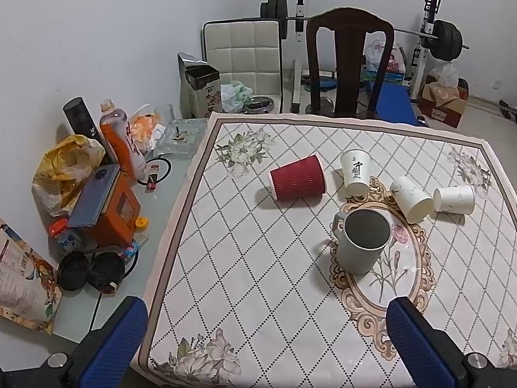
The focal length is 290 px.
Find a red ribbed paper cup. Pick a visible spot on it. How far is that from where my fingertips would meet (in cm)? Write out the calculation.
Where the fingertips would meet: pixel (264, 287), depth ≈ 13.1 cm
Red ribbed paper cup: pixel (298, 179), depth ≈ 57.5 cm
Ahead = object depth − fingertip depth = 57.5 − 13.1 = 44.4 cm
Right of the fingertips ≈ 6.6 cm
Down from the fingertips ≈ -9.8 cm
Total distance = √(ahead² + right² + down²) = √(44.4² + 6.6² + (-9.8)²) = 45.9 cm
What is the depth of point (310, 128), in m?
0.780
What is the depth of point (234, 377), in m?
0.406
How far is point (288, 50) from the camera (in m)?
2.140
